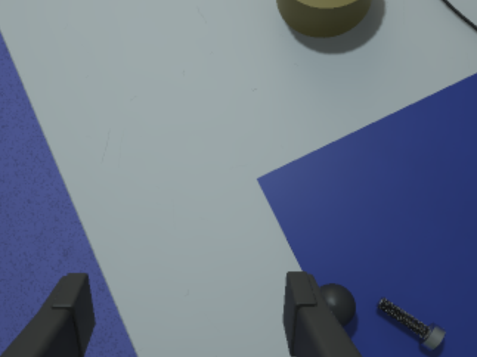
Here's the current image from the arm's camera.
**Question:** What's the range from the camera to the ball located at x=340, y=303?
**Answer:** about 38.5 cm

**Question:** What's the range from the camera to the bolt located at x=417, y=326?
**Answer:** about 39.7 cm

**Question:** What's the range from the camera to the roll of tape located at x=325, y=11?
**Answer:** about 42.3 cm

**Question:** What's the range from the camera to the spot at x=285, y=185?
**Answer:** about 44.6 cm

